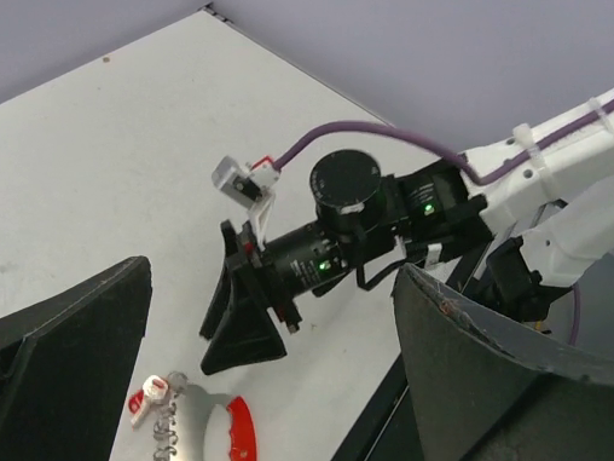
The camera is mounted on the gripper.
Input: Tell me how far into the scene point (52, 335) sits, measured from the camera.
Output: 8.7 centimetres.
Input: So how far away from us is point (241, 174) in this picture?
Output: 38.2 centimetres.
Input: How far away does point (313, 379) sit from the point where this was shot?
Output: 57.2 centimetres.
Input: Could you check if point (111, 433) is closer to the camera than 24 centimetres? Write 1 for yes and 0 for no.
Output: 1
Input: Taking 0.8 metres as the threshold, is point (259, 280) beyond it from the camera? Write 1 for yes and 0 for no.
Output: 0
